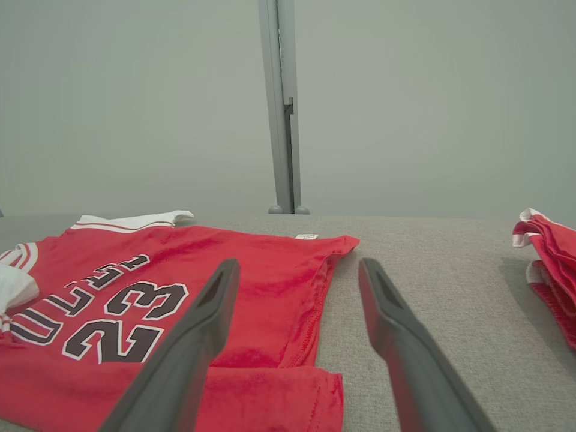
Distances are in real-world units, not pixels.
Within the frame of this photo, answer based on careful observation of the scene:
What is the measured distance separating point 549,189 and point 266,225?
0.686 m

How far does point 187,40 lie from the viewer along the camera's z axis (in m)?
0.689

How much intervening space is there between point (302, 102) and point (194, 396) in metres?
0.703

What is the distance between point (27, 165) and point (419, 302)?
1144 mm

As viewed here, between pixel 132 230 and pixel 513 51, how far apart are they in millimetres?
758

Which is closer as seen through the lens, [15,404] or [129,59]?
[15,404]

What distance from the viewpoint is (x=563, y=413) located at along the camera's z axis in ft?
0.544

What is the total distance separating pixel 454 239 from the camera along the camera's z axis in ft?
1.200

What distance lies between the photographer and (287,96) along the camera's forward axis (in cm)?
70.3

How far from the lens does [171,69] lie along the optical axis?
721 mm

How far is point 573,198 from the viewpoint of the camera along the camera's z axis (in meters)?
0.659

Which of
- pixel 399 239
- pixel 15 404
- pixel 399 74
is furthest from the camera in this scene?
pixel 399 74

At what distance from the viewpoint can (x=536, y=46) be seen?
56.7 cm

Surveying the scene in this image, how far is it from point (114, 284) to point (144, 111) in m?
0.617

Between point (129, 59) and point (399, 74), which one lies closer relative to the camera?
point (399, 74)

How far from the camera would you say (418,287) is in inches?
11.00

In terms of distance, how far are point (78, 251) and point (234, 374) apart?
0.957 ft

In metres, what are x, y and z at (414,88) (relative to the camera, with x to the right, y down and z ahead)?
(0.267, -0.270, 0.640)

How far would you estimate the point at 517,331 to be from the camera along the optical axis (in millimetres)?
226

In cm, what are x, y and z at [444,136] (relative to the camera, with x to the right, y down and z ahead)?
(34.9, -17.8, 66.6)

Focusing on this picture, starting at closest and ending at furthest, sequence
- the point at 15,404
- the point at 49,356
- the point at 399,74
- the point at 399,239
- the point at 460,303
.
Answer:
the point at 15,404, the point at 49,356, the point at 460,303, the point at 399,239, the point at 399,74

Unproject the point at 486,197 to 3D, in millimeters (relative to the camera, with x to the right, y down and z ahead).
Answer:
(475, -44, 700)

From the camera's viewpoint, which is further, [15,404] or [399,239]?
[399,239]
